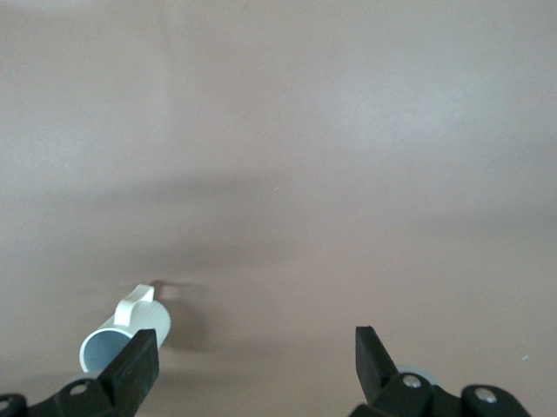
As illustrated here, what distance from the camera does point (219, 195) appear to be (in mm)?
460

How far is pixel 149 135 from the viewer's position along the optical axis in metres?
0.448

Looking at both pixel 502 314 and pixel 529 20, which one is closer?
pixel 529 20

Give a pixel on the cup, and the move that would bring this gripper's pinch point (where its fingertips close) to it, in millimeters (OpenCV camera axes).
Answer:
[126, 330], offset (-173, 85, 236)

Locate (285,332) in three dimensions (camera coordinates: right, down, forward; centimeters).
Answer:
(0.8, 18.0, 49.4)

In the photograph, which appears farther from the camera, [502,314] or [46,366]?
[46,366]

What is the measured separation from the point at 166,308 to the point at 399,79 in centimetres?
45.0

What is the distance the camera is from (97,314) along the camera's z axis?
0.496 m

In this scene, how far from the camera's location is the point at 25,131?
452 millimetres

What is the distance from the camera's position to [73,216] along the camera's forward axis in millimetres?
469

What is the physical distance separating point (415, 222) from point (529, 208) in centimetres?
15.3

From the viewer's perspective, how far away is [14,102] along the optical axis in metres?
0.445

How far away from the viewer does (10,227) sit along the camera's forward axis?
18.71 inches

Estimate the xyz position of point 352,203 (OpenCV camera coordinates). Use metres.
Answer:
(0.096, -0.008, 0.456)

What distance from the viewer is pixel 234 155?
44.9 centimetres

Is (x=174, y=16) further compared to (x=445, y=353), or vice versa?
(x=445, y=353)

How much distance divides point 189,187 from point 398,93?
0.986 ft

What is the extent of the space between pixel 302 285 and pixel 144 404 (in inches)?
12.45
